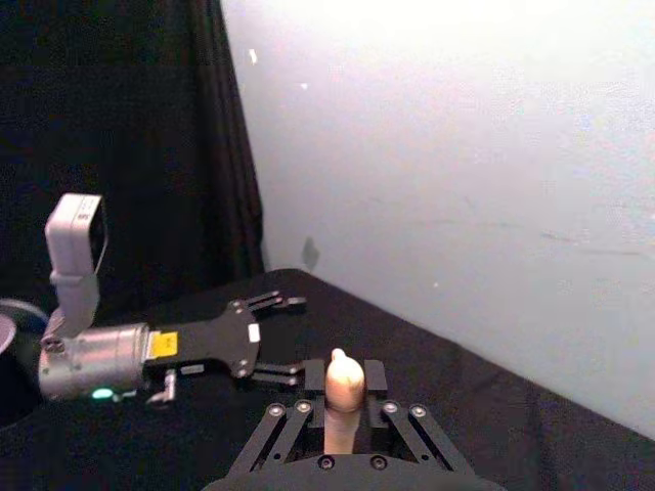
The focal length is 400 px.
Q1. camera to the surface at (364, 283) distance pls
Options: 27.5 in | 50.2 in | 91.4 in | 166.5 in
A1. 27.5 in

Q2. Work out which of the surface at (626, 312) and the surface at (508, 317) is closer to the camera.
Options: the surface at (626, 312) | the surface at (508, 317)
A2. the surface at (626, 312)

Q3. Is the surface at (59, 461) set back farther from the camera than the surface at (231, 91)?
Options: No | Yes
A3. No

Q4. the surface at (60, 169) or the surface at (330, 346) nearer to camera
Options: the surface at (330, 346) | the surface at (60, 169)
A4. the surface at (330, 346)

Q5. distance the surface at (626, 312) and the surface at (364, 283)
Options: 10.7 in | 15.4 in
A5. 15.4 in

